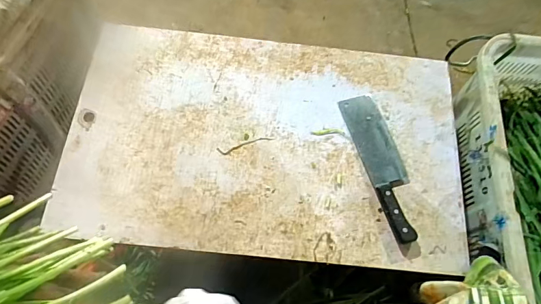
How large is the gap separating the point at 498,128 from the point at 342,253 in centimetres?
32.5

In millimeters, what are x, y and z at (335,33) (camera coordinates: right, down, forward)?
(191, -351, 1167)

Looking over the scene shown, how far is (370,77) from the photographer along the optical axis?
2.430 ft

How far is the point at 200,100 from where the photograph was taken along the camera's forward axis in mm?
704

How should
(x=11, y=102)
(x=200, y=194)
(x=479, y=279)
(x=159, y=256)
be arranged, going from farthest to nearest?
(x=159, y=256) > (x=11, y=102) > (x=200, y=194) > (x=479, y=279)

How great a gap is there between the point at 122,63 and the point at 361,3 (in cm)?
78.6

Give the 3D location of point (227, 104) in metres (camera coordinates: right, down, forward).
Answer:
(-0.076, -0.085, 0.703)

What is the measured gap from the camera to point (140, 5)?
1189mm

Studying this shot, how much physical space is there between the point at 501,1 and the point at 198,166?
1.058 metres

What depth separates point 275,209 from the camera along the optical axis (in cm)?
63.9

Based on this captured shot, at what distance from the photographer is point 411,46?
1129 millimetres

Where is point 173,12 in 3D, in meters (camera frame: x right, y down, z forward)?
(-0.291, -0.419, 1.188)

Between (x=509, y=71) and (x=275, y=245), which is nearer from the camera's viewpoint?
(x=275, y=245)

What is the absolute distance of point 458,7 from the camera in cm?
120.7

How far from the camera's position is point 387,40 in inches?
45.19

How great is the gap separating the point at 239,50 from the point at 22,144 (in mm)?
483

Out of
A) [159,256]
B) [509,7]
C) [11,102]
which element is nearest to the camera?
[11,102]

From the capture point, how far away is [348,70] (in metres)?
0.740

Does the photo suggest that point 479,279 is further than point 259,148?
No

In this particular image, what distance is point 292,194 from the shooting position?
649 mm

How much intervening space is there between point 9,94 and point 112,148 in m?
0.241

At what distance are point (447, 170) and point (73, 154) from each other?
0.627m

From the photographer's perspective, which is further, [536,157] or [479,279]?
[536,157]
